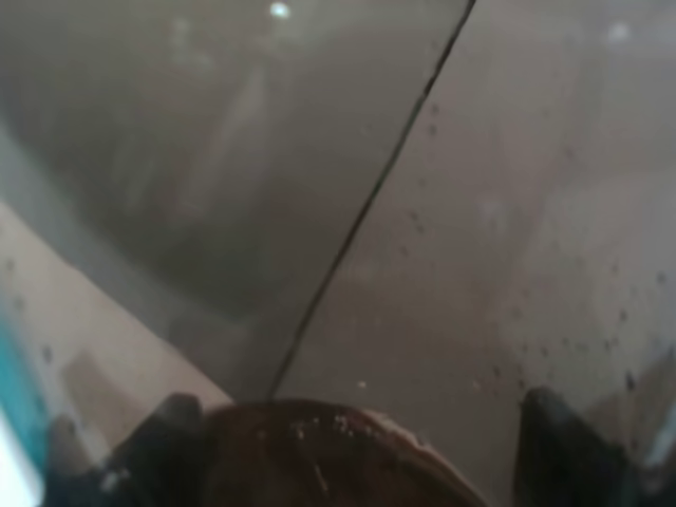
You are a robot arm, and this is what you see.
range to pixel x=141, y=450 (centimeters): 10
pixel x=136, y=451 z-depth (centimeters): 10
pixel x=575, y=475 distance from viewpoint (centimeters): 11
point-to-point distance pixel x=575, y=475–pixel x=136, y=451 (centimeters): 7
